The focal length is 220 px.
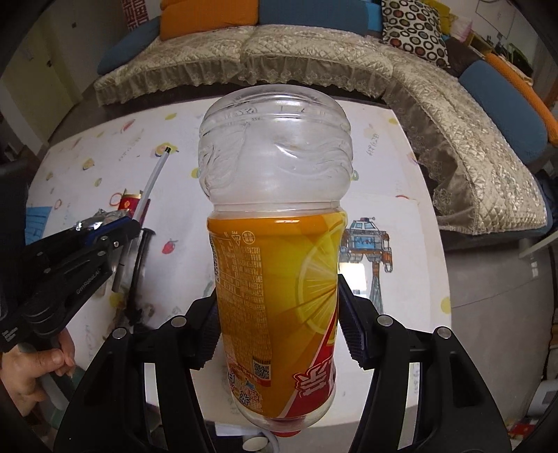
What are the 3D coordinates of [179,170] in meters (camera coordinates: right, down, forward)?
(-0.201, -0.111, 0.372)

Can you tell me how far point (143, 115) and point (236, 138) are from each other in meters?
0.615

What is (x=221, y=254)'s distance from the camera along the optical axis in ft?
0.264

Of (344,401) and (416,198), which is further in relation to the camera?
(416,198)

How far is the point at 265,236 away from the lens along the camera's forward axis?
2.82 inches

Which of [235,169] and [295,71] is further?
[295,71]

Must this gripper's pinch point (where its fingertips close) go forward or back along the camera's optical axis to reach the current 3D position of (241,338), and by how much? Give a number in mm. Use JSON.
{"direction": "back", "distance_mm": 48}

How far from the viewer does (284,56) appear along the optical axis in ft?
2.481

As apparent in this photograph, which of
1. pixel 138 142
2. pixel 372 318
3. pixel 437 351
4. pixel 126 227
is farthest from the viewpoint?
pixel 138 142

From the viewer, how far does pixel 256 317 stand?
0.077 m

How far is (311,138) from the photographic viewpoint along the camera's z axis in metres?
0.079

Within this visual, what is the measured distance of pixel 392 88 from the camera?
2.593ft

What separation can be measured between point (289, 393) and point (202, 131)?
12.7 centimetres

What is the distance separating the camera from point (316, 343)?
8.0cm

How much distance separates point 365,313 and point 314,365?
3.3cm

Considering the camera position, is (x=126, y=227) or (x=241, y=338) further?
(x=126, y=227)

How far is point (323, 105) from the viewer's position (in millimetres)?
81

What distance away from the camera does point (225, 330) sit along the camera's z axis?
0.088m

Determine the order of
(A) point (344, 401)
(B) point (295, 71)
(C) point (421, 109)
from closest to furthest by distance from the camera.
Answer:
1. (A) point (344, 401)
2. (C) point (421, 109)
3. (B) point (295, 71)

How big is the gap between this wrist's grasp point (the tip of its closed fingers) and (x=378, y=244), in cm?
24.3

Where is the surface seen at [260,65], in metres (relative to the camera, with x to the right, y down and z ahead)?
(-0.103, -0.770, 0.800)

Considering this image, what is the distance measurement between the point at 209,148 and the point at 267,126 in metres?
0.026

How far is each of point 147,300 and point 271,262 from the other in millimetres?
307

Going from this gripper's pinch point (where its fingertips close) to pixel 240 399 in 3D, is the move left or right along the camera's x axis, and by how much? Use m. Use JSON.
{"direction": "left", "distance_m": 0.024}

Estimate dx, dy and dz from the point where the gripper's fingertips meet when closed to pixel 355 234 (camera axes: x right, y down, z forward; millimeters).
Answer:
(114, -25, 195)

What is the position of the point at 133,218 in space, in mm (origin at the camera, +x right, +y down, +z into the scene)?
(-148, -9, 176)

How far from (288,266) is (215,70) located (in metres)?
1.132
